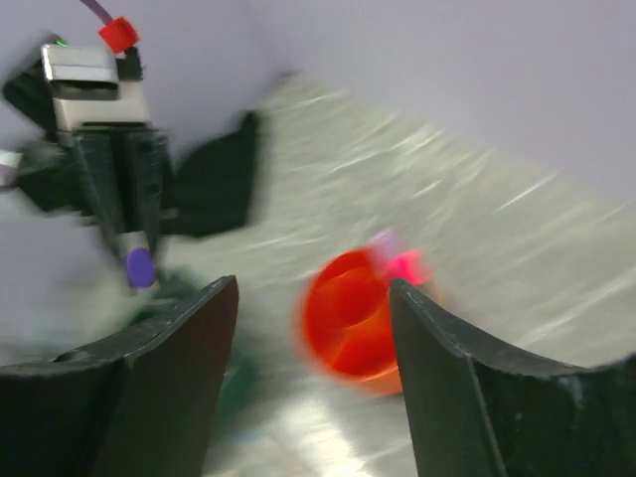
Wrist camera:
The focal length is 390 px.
Depth-wise, along the approach, the purple cap at (140, 267) lies in front of the fingers by 8.1 cm.
Straight-line range from the fingertips to the orange pot at (345, 317): 26.7 cm.
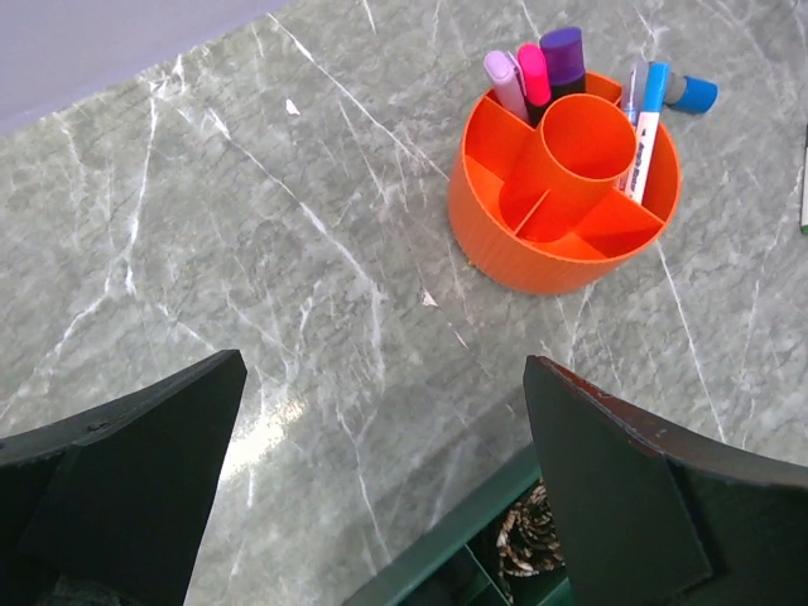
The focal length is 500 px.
Depth-wise, along the approach, the blue pen at (658, 72) lies in front of the fingers by 25.0 cm.
Straight-line range from the fingertips to the pink marker at (532, 57): 24.9 cm.
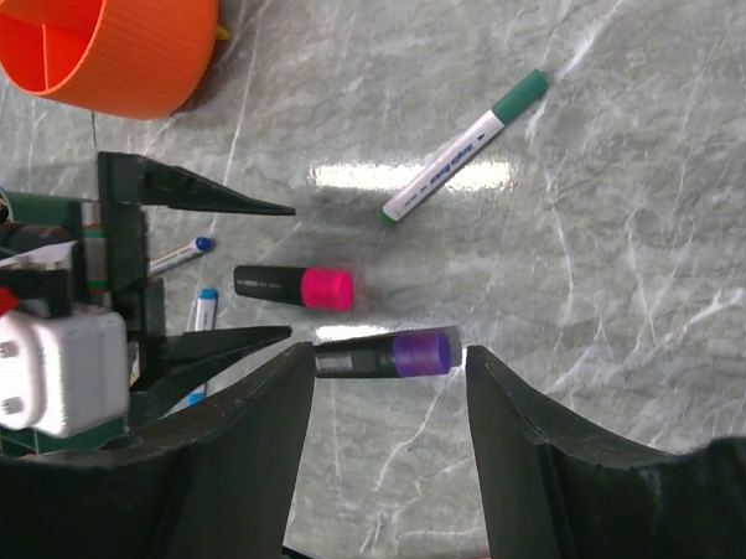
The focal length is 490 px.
Depth-wise, along the approach, the blue marker at (206, 300) lies in front of the fingers by 16.8 cm.
Straight-line range from the fingertips to the green cap at (534, 86): 18.2 cm.
